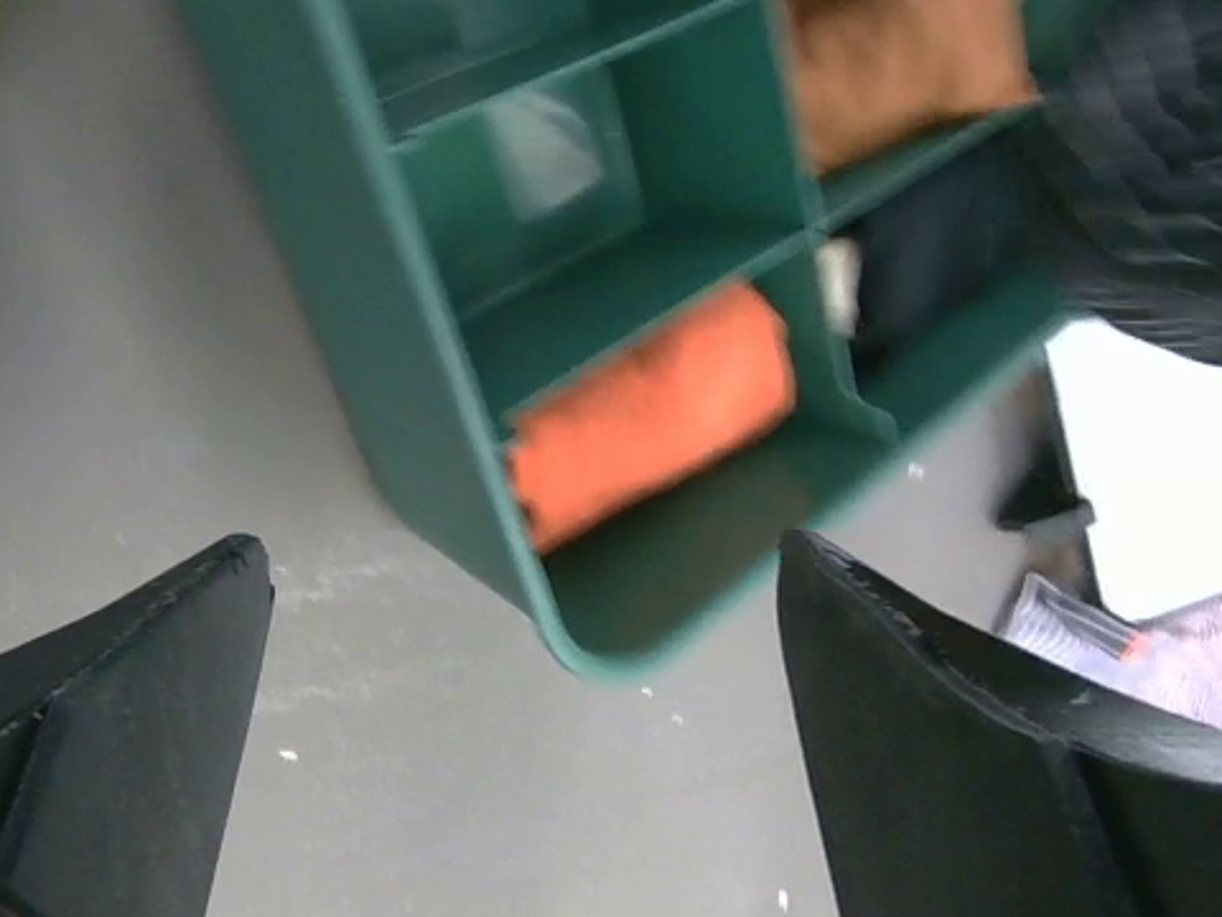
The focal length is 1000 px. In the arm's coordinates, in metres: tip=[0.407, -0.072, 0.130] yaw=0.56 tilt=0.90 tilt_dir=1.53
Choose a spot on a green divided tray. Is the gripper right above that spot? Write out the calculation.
Green divided tray: pixel (490, 39)
Going straight down, the gripper lands at: (248, 445)
Gap right in the image ≈ 0.067 m
Gap up in the image ≈ 0.101 m
Image right, in the arm's axes = (cos(yaw), sin(yaw)) = (cos(0.56), sin(0.56)) = (0.847, 0.531)
Image up, in the arm's axes = (-sin(yaw), cos(yaw)) = (-0.531, 0.847)
Move = gap right * image right + gap up * image up = 0.067 * (0.847, 0.531) + 0.101 * (-0.531, 0.847) = (0.003, 0.121) m
Goal = tip + move = (0.407, -0.072) + (0.003, 0.121) = (0.410, 0.049) m
Length of the move = sqrt(0.003^2 + 0.121^2) = 0.121 m
Lined up (within 0.02 m)? 0.121 >= 0.02, so no
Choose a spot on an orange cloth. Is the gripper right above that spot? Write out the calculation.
Orange cloth: pixel (698, 388)
Going straight down, the gripper lands at: (248, 445)
Gap right in the image ≈ 0.091 m
Gap up in the image ≈ 0.013 m
Image right, in the arm's axes = (cos(yaw), sin(yaw)) = (cos(0.56), sin(0.56)) = (0.847, 0.531)
Image up, in the arm's axes = (-sin(yaw), cos(yaw)) = (-0.531, 0.847)
Move = gap right * image right + gap up * image up = 0.091 * (0.847, 0.531) + 0.013 * (-0.531, 0.847) = (0.070, 0.059) m
Goal = tip + move = (0.407, -0.072) + (0.070, 0.059) = (0.477, -0.013) m
Length of the move = sqrt(0.070^2 + 0.059^2) = 0.092 m
Lined up (within 0.02 m)? 0.092 >= 0.02, so no
